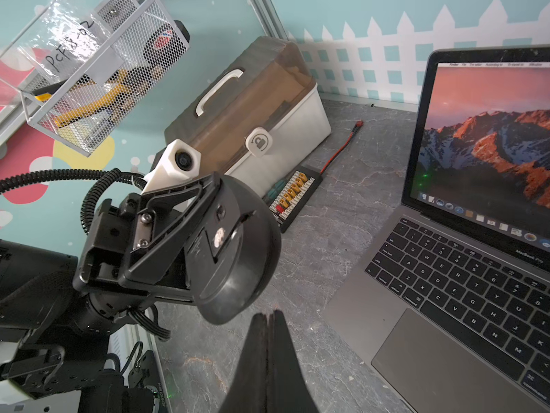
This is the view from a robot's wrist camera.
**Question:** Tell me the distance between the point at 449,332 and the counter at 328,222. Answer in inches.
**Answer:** approx. 8.8 in

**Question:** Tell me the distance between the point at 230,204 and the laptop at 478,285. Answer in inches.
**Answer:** approx. 13.3 in

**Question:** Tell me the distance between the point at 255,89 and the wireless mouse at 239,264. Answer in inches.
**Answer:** approx. 15.5 in

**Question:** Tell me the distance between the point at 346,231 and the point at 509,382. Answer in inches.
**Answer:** approx. 9.5 in

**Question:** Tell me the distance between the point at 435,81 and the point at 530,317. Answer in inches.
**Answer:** approx. 10.4 in

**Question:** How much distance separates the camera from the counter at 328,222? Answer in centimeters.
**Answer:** approx. 45.0 cm

